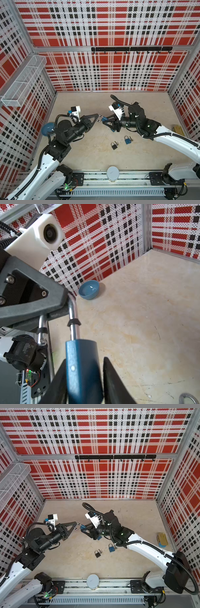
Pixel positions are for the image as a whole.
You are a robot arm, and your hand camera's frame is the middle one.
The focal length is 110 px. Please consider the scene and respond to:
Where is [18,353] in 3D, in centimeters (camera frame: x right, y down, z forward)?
(-25.0, 14.0, 31.1)

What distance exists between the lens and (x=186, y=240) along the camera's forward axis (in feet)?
1.872

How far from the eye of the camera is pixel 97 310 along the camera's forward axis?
0.523 metres

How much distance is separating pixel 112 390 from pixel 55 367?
42.5 cm

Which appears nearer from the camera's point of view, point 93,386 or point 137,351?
point 93,386

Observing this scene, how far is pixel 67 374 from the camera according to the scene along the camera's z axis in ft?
0.222

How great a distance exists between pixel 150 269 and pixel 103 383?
0.608 meters

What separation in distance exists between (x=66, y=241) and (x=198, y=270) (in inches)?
22.54

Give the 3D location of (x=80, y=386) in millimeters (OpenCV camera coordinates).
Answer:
(-11, 44, 64)

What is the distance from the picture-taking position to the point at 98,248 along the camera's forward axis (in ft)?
2.021

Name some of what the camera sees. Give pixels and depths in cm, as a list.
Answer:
- blue padlock [81, 368]: 6.7 cm

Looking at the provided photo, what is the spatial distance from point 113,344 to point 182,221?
575 millimetres

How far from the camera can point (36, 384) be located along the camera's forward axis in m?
0.371

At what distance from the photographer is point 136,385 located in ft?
1.044

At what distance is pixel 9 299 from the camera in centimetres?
9.6

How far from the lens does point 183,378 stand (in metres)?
0.307

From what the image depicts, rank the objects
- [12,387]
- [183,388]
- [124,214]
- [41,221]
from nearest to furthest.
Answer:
[41,221], [183,388], [12,387], [124,214]

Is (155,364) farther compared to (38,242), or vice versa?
(155,364)
